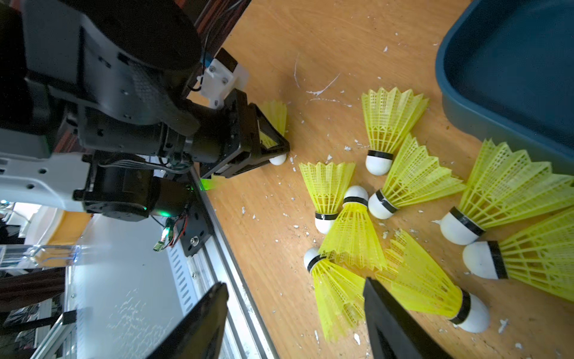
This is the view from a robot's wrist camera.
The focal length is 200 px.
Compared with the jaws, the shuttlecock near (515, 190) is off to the right.
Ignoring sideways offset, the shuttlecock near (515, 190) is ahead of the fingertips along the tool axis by 0.071 meters.
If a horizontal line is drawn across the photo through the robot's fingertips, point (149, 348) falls below it.
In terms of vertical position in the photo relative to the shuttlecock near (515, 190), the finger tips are further down.
